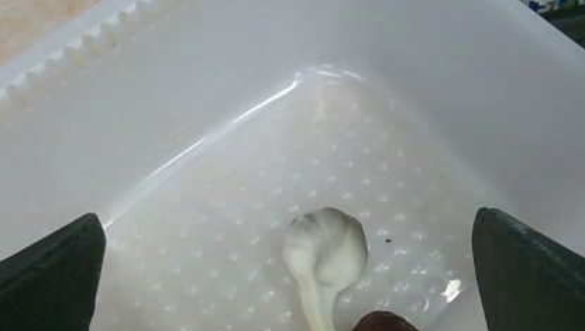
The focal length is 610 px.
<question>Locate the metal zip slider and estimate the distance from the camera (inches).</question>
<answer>Not in this picture</answer>
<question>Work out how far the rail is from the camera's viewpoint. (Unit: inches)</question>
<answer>Not in frame</answer>
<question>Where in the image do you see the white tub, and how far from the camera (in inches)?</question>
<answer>column 37, row 89, 12.8in</answer>
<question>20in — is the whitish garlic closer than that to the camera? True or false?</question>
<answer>True</answer>
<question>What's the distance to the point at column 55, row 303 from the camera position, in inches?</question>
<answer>4.6</answer>
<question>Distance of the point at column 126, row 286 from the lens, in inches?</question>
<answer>16.5</answer>
